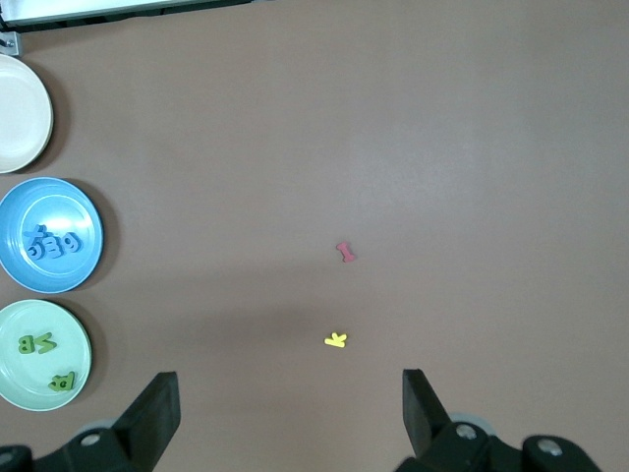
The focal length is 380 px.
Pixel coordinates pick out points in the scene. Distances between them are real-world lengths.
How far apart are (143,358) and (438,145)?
61.4 centimetres

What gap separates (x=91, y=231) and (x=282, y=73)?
41.9cm

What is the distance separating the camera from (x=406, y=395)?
14.3 centimetres

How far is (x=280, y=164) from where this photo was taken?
2.031 feet

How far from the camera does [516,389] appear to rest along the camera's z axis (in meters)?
0.607

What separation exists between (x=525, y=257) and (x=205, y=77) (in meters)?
0.588

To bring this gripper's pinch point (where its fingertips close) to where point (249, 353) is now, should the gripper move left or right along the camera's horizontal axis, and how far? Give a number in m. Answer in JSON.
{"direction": "left", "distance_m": 0.104}

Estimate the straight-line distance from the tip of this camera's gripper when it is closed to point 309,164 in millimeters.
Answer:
485

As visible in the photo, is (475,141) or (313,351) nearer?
(475,141)

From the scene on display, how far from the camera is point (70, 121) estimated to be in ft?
2.124

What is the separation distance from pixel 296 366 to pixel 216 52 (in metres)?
0.534

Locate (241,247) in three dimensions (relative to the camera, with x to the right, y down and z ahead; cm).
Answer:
(-12.6, 1.6, 63.4)

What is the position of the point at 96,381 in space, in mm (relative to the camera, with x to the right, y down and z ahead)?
(-394, 257, 675)

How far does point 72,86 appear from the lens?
2.109ft

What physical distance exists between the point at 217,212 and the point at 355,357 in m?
0.331

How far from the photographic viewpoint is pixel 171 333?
2.152 feet

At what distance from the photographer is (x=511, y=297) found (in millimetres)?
598

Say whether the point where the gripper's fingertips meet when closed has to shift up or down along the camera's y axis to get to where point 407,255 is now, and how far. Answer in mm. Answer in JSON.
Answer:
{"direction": "up", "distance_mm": 31}

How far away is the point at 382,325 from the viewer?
621 millimetres

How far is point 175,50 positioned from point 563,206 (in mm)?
668

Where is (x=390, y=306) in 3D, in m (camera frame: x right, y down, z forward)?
(0.120, 0.112, 0.618)

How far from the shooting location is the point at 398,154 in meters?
0.601

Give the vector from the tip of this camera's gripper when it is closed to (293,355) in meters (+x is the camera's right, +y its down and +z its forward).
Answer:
(-0.029, 0.138, 0.475)

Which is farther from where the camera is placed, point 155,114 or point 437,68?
point 155,114
